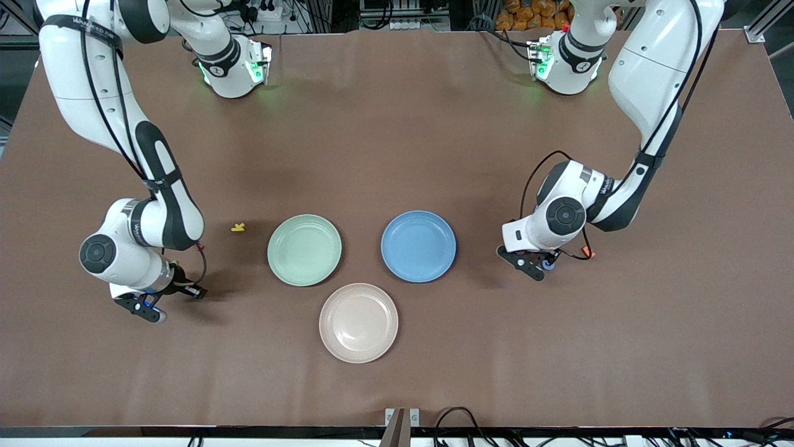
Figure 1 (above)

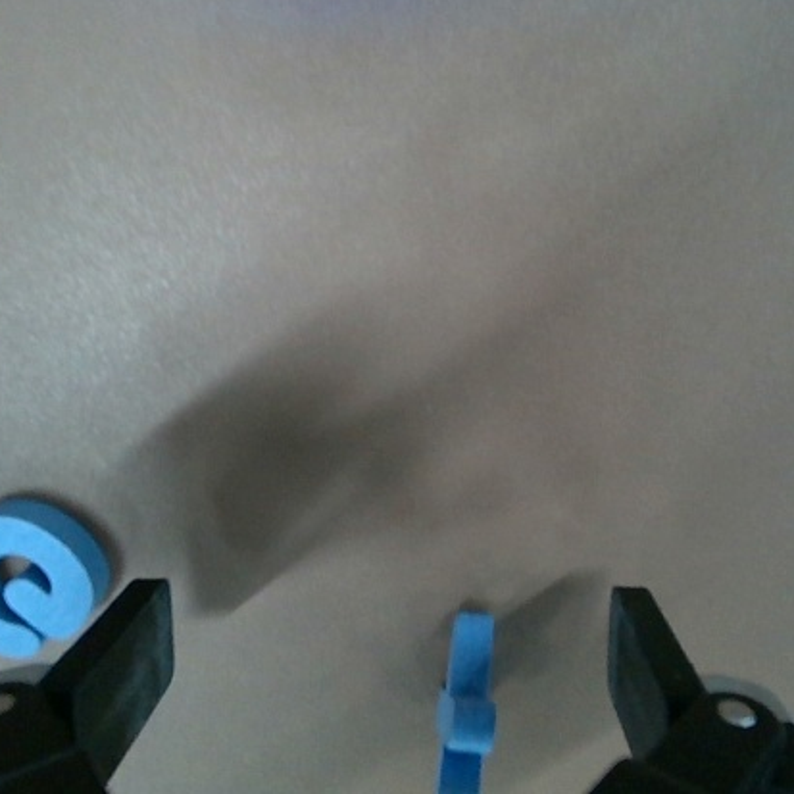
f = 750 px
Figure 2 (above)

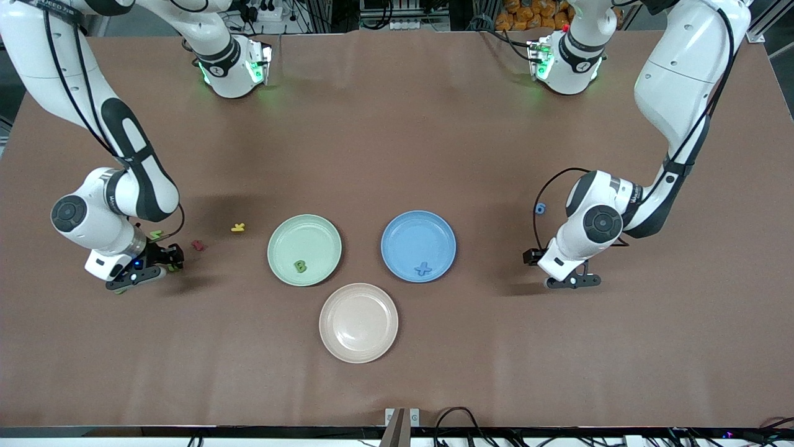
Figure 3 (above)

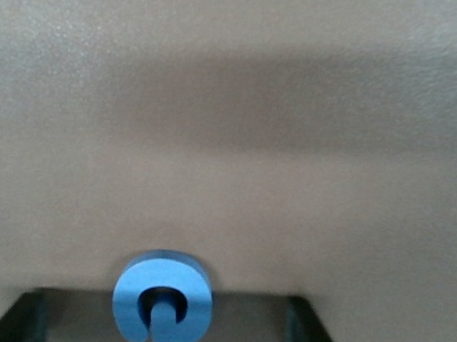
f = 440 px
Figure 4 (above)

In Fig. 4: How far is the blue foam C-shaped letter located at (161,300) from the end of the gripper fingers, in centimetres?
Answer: approx. 3cm
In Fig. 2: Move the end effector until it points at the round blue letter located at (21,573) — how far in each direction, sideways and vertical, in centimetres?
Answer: left by 7cm / up by 2cm
